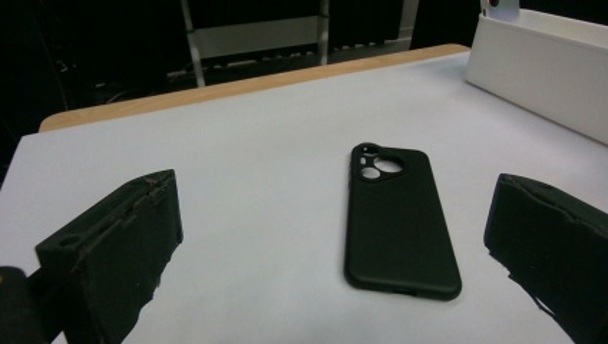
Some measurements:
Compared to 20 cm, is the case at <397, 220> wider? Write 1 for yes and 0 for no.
0
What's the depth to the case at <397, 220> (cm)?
24.4 cm.
